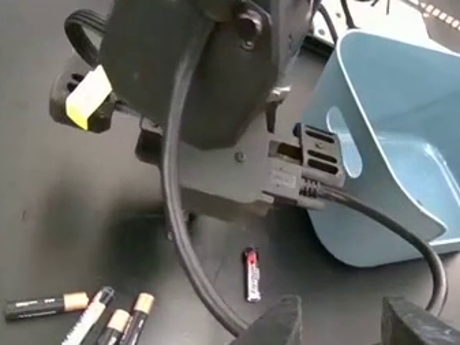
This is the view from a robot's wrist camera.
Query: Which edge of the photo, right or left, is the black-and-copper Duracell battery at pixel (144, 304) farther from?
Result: right
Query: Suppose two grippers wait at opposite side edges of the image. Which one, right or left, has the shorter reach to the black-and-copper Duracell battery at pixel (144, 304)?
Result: left
